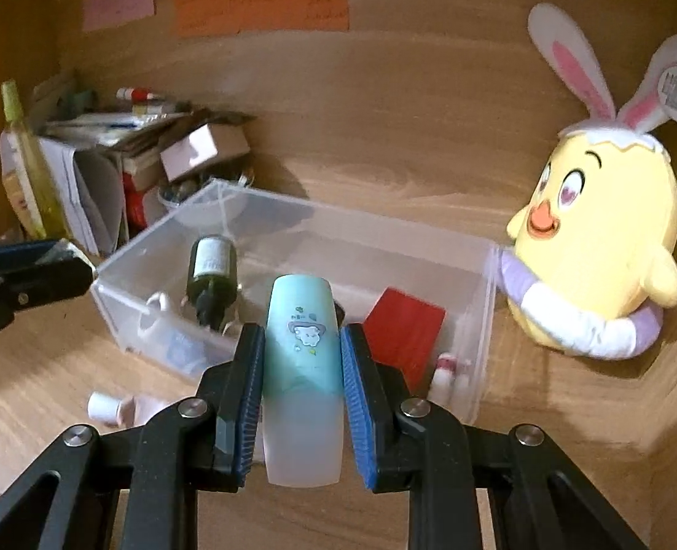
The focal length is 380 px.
Question: ok so the teal-and-white tube seen at (303, 375) and the point at (221, 530), which one is further away from the camera in this shot
1: the teal-and-white tube seen at (303, 375) 2: the point at (221, 530)
Answer: 2

Question: Can you tell how far the point at (330, 536) is from the camera?
1: 7 in 2: 4 in
Answer: 1

Question: Q: distance between the point at (221, 530) and the point at (322, 35)?
1: 16 in 2: 5 in 3: 9 in 4: 28 in
Answer: 1

